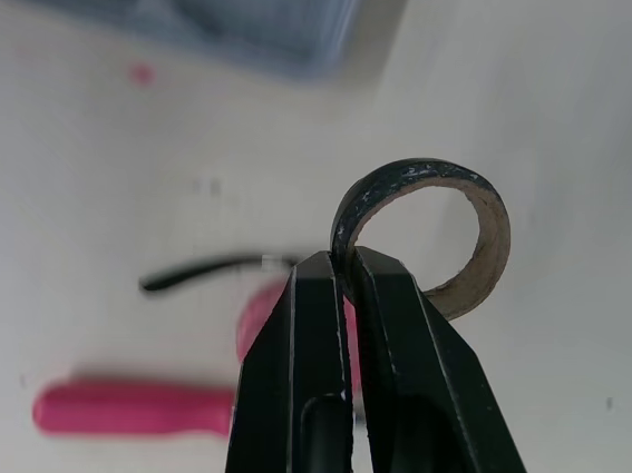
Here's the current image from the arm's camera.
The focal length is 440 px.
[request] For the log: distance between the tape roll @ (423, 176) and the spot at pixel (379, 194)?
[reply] about 0.009 metres
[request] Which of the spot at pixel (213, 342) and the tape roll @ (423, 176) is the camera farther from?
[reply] the spot at pixel (213, 342)
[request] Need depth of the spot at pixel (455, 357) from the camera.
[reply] about 0.065 metres
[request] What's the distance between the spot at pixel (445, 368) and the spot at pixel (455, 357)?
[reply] about 0.003 metres
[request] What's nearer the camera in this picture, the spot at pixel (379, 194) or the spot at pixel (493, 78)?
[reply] the spot at pixel (379, 194)
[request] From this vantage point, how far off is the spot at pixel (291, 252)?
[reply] about 0.188 metres
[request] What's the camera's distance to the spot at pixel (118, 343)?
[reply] about 0.200 metres
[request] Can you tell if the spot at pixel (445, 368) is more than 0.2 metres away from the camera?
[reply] no
